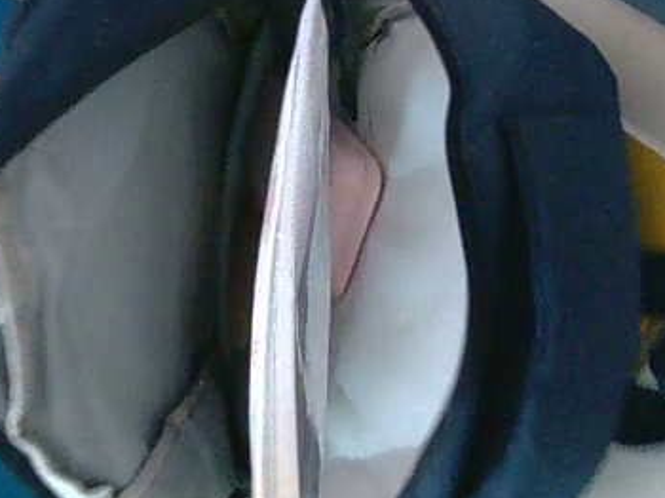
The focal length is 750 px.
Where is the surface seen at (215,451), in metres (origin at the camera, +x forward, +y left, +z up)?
(0.340, 0.054, -0.094)

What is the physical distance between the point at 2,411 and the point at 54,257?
2.43 inches

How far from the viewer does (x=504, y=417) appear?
22.3 cm

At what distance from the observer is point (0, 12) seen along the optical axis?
0.850 meters

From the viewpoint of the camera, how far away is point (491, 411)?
0.225 metres

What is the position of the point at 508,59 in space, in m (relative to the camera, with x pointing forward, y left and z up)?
(0.233, -0.052, 0.057)

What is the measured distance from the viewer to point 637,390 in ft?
0.875

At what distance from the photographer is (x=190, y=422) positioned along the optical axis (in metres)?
0.326

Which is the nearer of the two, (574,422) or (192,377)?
(574,422)

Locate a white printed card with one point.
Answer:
[285, 312]

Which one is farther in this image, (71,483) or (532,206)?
(71,483)

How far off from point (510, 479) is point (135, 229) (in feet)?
0.539

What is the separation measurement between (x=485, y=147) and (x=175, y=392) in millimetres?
177

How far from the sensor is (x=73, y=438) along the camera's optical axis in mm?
283

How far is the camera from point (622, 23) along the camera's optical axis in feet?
1.072

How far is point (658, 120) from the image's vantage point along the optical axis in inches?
11.84

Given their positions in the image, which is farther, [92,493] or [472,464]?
[92,493]

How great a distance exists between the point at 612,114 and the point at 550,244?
5.3 centimetres
